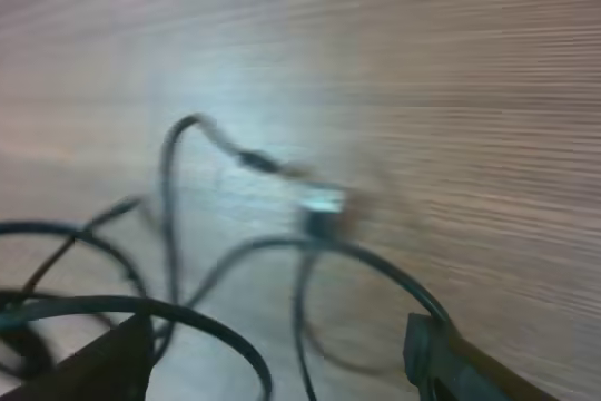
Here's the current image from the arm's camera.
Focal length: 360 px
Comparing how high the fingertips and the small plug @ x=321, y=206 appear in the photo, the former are lower.
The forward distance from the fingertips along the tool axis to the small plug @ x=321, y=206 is 9.9 centimetres.
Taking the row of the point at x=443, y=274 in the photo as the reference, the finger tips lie below it.
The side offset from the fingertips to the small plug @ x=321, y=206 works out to 1.8 centimetres to the right.
